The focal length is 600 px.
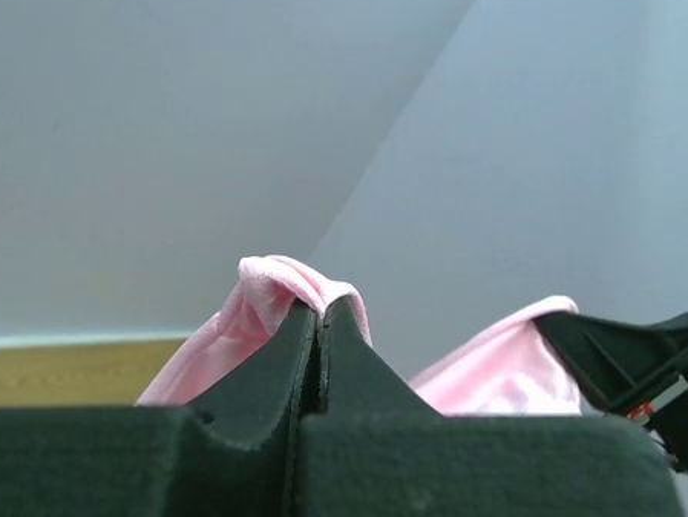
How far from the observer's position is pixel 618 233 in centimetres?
82.0

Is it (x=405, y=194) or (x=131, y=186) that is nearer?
(x=131, y=186)

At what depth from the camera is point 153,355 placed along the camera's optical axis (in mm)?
966

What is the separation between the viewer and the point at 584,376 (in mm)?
411

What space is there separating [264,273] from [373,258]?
91.1 centimetres

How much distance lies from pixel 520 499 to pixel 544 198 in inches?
35.51

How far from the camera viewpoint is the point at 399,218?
1.029 meters

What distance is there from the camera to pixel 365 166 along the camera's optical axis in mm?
1068

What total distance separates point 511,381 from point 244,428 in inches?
14.22

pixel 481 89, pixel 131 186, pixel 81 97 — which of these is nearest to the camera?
pixel 81 97

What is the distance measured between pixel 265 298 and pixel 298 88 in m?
0.745

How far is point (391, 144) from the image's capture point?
104.9cm

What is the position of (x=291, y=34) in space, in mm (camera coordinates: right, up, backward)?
(-69, 297, -783)

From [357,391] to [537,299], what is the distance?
839 mm

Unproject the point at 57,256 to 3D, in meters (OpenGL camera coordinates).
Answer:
(-0.380, 0.002, -0.796)

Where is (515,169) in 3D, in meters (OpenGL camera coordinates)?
(0.262, 0.136, -0.907)

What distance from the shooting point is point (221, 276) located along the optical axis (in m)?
1.029

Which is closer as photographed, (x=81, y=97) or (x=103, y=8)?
(x=103, y=8)

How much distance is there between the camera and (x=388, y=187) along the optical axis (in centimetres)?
104.6

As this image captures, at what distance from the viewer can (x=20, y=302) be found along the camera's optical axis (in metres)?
0.810

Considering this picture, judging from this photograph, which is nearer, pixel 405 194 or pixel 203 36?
pixel 203 36

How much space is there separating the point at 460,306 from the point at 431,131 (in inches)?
11.58

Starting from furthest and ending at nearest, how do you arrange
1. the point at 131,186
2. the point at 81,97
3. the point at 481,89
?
the point at 481,89, the point at 131,186, the point at 81,97
